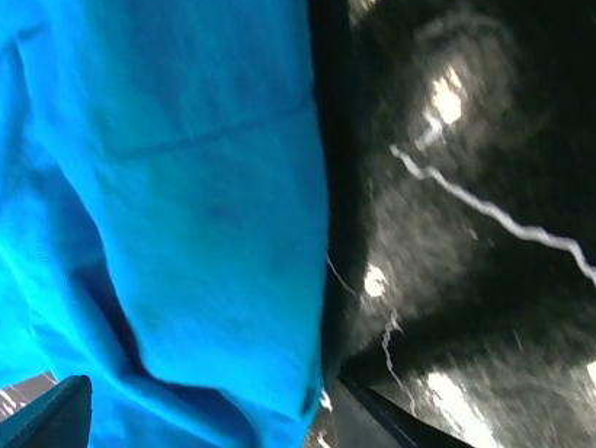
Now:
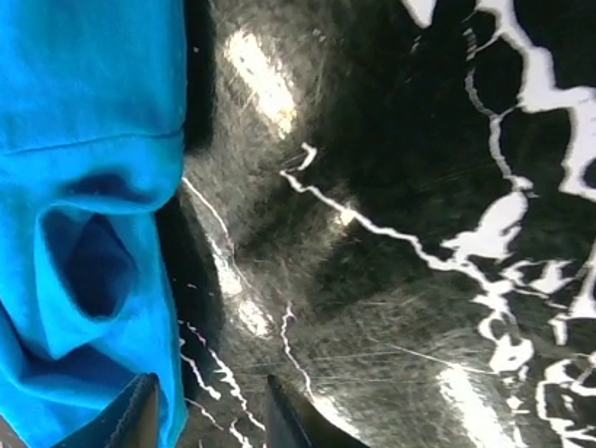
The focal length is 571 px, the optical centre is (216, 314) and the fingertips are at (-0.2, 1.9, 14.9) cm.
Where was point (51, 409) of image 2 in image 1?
[121, 412]
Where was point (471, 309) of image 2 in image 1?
out of view
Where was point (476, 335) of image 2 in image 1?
out of view
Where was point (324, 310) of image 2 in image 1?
[440, 325]
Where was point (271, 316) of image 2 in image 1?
[370, 325]
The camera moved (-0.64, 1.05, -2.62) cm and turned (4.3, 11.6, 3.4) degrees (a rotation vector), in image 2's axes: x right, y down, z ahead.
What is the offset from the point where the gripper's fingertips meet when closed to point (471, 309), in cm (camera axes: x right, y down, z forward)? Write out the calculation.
In image 1: out of view, so can't triangulate
Depth ≈ 13.5 cm
Right of the camera = (x − centre x) × depth ÷ focal length = (471 − 216) × 13.5 ÷ 571 = 6.0 cm
Down from the camera = (y − centre y) × depth ÷ focal length = (309 − 314) × 13.5 ÷ 571 = -0.1 cm
From the fingertips = (right, down, depth) − fingertips = (6.0, -0.1, 13.5) − (-0.2, 1.9, 14.9) = (6.2, -2.0, -1.4) cm
Between the fingers? no
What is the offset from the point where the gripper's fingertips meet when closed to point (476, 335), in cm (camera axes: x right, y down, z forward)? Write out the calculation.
In image 1: out of view, so can't triangulate
Depth ≈ 13.9 cm
Right of the camera = (x − centre x) × depth ÷ focal length = (476 − 216) × 13.9 ÷ 571 = 6.3 cm
Down from the camera = (y − centre y) × depth ÷ focal length = (335 − 314) × 13.9 ÷ 571 = 0.5 cm
From the fingertips = (right, down, depth) − fingertips = (6.3, 0.5, 13.9) − (-0.2, 1.9, 14.9) = (6.5, -1.4, -1.0) cm
Between the fingers? no
